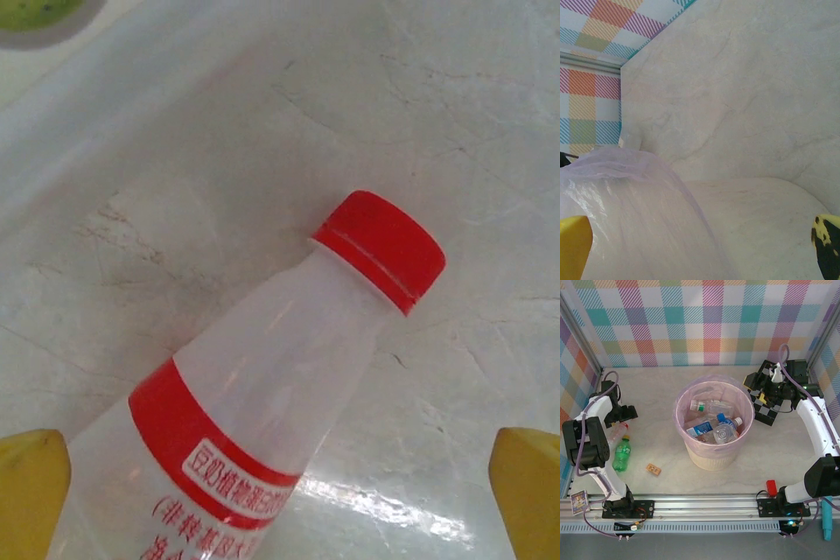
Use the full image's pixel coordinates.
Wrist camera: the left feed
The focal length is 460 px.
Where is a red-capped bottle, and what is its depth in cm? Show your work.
Pixel: (259, 396)
Endpoints: (190, 342), (303, 470)
Size in pixels = √((303 - 190)² + (470 - 342)²) = 171 px
Physical size ≈ 4.0 cm
Depth = focal length × physical size / size in pixels = 460 × 4.0 / 171 = 10.8 cm
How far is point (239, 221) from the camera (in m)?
0.127
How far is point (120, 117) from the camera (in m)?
0.120
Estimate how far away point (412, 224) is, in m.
0.102
